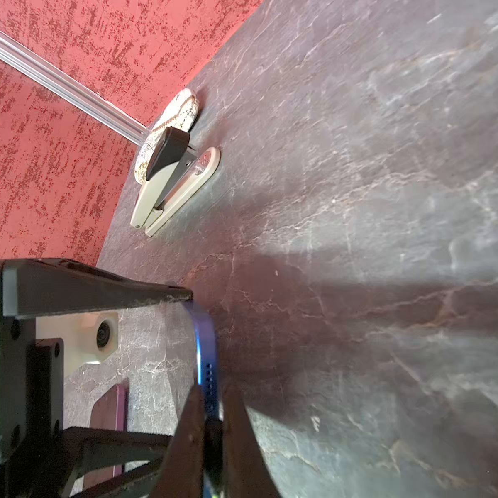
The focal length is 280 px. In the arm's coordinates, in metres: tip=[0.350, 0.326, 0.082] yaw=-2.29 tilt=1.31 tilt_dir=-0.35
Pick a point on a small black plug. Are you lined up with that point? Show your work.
Small black plug: at (213, 435)
Going straight down, the gripper lands at: (332, 422)
Gap right in the image ≈ 0.011 m (measured in the arm's xy plane; from this camera angle, the point appears left of the landing spot)
Gap up in the image ≈ -0.011 m
Image right, in the arm's axes = (cos(yaw), sin(yaw)) = (cos(-2.29), sin(-2.29)) = (-0.659, -0.752)
Image up, in the arm's axes = (-sin(yaw), cos(yaw)) = (0.752, -0.659)
Move = gap right * image right + gap up * image up = 0.011 * (-0.659, -0.752) + (-0.011) * (0.752, -0.659) = (-0.016, -0.001) m
Goal = tip + move = (0.350, 0.326) + (-0.016, -0.001) = (0.334, 0.325) m
Length of the move = sqrt((-0.016)^2 + (-0.001)^2) = 0.016 m
Lined up (within 0.02 m)? 0.016 < 0.02, so yes
